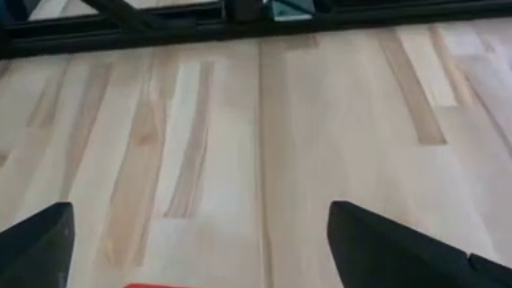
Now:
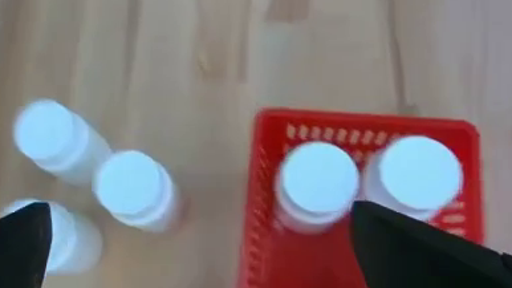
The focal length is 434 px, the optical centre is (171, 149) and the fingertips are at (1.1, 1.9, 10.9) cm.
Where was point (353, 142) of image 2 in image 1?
out of view
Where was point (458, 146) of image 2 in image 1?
out of view
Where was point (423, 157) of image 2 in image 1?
out of view
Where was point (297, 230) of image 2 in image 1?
out of view
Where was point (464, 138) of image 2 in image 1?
out of view
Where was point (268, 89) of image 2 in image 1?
[160, 272]
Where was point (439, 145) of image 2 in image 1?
out of view
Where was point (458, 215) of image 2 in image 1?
out of view
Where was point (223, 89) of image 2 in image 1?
[122, 271]
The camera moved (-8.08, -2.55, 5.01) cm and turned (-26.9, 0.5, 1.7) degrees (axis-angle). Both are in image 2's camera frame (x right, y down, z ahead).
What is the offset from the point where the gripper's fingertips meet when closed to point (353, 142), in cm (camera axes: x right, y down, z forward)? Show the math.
Same point in image 1: out of view, so can't triangulate
Depth by eye ≈ 23.4 cm
Right of the camera = (x − centre x) × depth / focal length = (353 − 171) × 23.4 / 434 = 9.8 cm
Down from the camera = (y − centre y) × depth / focal length = (142 − 149) × 23.4 / 434 = -0.4 cm
Offset = (right, down, depth) − fingertips = (9.8, -0.4, 23.4) − (1.1, 1.9, 10.9) = (8.7, -2.3, 12.5) cm
Between the fingers? no
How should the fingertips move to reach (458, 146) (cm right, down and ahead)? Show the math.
Same point in image 1: out of view, so can't triangulate
Depth by eye ≈ 21.8 cm
Right of the camera ≈ 14.6 cm
Down from the camera ≈ -0.2 cm
Offset = (right, down, depth) − fingertips = (14.6, -0.2, 21.8) − (1.1, 1.9, 10.9) = (13.5, -2.1, 10.9) cm
Between the fingers? no
